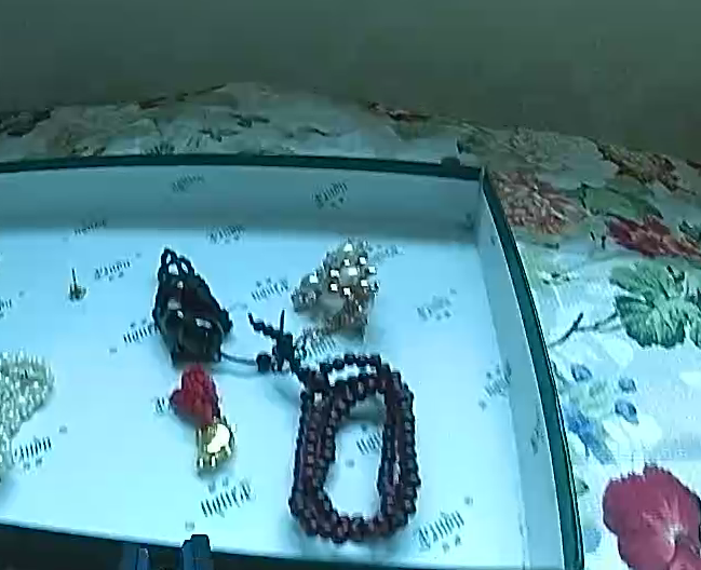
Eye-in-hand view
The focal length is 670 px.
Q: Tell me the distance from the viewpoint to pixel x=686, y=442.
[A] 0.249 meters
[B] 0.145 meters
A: A
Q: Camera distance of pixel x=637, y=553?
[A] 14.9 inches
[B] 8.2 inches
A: B
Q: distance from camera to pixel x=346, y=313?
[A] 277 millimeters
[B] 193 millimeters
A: A
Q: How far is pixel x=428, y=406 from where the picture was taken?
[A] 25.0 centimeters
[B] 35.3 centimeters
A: A
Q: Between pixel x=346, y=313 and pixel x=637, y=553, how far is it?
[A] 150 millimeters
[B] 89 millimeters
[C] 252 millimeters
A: A
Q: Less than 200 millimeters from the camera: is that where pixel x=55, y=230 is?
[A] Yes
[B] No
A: B
